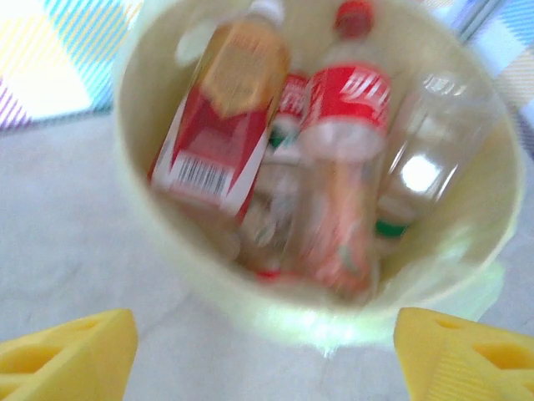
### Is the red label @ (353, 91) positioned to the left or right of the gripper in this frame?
Right

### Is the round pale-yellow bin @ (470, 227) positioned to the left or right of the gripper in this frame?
Right

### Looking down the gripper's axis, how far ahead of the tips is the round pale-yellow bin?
117 mm

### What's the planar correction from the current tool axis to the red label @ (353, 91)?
61 mm right, 42 mm up

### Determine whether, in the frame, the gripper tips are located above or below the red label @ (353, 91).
Below

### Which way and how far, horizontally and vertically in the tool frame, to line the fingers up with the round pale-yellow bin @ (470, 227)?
137 mm right, 37 mm down

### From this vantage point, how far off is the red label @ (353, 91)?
221 mm

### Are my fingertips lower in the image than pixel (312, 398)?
No

